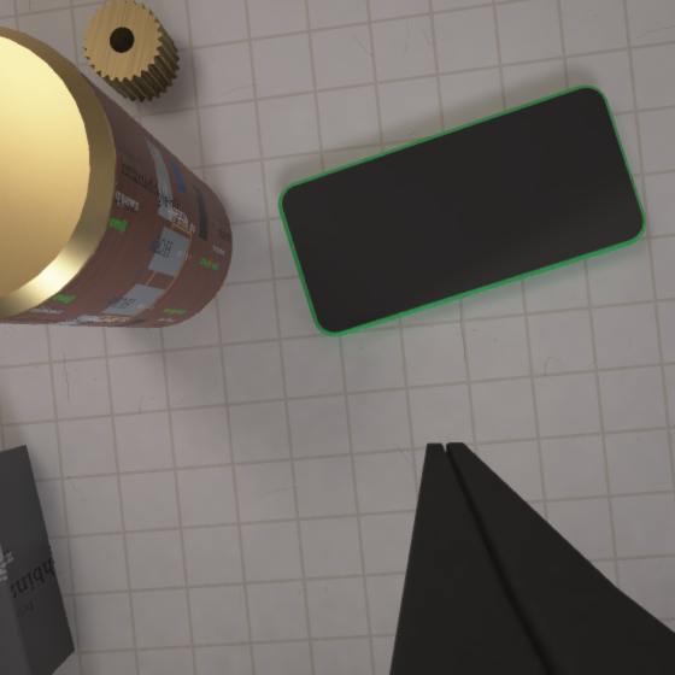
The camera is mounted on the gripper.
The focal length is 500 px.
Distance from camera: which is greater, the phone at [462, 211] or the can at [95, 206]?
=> The phone, I'd say.
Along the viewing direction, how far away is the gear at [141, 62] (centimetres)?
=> Roughly 21.1 centimetres from the viewpoint.
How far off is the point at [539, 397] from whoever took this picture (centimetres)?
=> 21.8 centimetres.
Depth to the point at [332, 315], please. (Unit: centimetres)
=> The camera is 21.7 centimetres from the point at [332, 315].
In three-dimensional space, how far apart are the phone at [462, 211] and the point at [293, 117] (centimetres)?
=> It's about 8.7 centimetres.
